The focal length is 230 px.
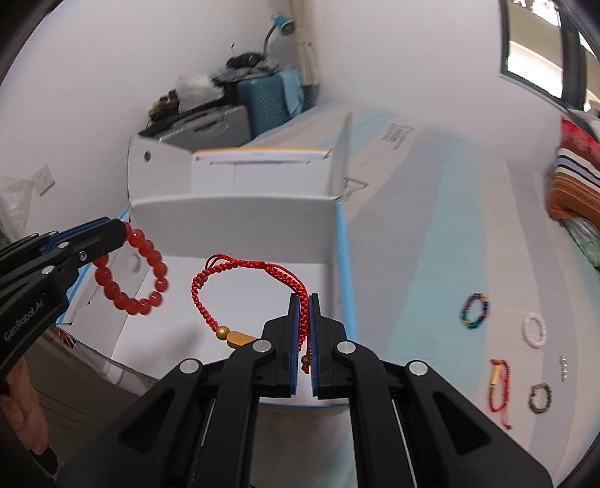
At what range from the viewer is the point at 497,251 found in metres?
0.38

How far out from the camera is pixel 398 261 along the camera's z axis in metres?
0.36

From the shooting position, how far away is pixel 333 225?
306mm

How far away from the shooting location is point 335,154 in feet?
1.53

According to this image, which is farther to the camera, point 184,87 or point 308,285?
point 184,87

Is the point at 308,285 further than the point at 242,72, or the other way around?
the point at 242,72

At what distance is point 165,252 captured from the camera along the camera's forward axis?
36.4cm

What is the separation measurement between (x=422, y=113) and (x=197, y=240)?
3.720 ft

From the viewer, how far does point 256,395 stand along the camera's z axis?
0.06 m

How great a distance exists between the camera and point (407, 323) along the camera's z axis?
0.28 meters

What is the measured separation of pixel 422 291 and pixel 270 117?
978mm

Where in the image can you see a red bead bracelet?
(131, 278)

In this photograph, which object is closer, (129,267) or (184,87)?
(129,267)

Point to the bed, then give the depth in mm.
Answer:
(431, 233), 421 mm

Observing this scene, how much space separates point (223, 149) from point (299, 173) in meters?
0.19

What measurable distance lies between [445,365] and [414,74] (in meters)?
1.18

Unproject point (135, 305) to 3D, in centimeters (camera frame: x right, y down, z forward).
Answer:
(-12.8, 4.6, 13.5)

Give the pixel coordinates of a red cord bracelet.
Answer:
(240,278)

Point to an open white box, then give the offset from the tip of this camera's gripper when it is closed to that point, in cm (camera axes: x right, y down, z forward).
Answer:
(240, 222), offset (-9.3, -6.8, 18.3)

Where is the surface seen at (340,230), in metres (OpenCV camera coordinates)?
(0.036, -0.015, 0.243)

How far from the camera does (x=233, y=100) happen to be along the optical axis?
0.86 m
